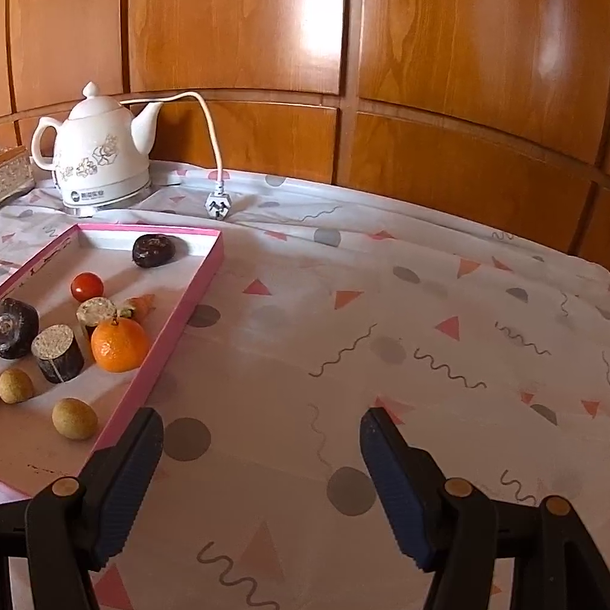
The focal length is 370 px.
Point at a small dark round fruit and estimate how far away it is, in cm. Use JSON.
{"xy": [152, 250], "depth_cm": 35.1}
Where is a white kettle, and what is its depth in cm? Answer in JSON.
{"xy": [102, 146], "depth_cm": 44.2}
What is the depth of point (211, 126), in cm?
42.5
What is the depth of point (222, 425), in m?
0.222
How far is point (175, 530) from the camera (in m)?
0.164
